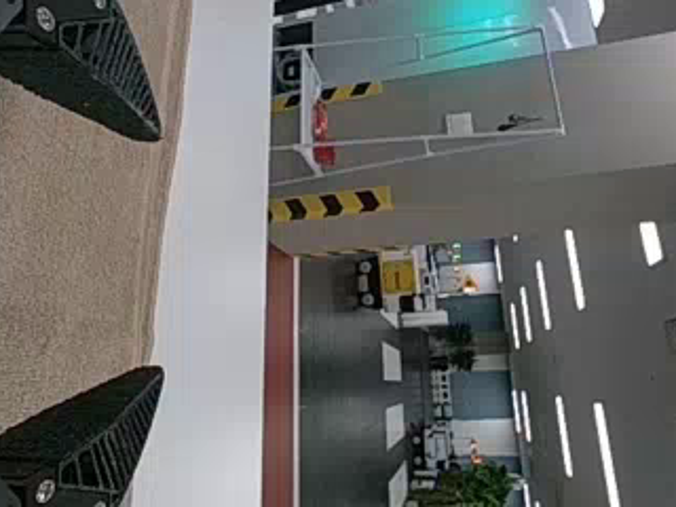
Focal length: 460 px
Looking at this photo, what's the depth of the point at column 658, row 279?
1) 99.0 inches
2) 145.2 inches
2)
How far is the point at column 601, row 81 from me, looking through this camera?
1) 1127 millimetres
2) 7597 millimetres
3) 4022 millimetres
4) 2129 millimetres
4)
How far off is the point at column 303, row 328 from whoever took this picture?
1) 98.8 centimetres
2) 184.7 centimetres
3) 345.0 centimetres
3)
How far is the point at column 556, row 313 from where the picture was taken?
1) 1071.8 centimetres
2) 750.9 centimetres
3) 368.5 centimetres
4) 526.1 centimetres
2)
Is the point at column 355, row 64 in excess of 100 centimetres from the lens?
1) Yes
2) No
1)
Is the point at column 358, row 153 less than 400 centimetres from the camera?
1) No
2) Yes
2)
